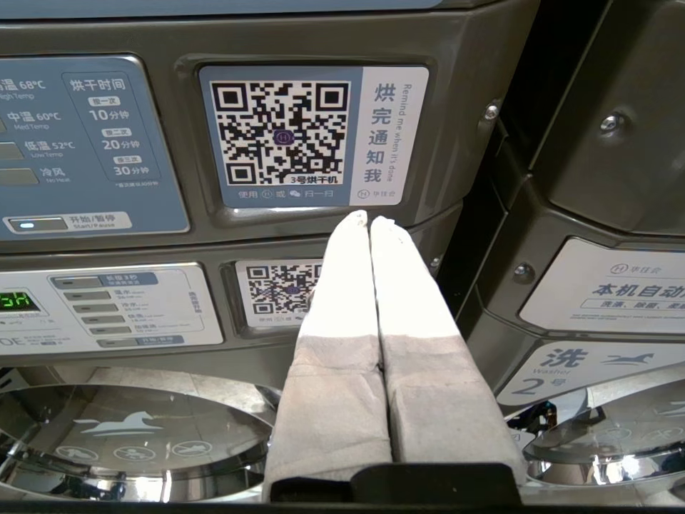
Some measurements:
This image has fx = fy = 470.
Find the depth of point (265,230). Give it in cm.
Around 28.3 centimetres
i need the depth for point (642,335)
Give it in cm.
Around 41.0 centimetres
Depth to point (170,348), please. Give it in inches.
Around 14.5 inches
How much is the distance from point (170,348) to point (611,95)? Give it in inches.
Around 13.6 inches
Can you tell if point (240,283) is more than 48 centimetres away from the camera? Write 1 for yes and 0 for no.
0
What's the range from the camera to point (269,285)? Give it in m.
Around 0.333 metres
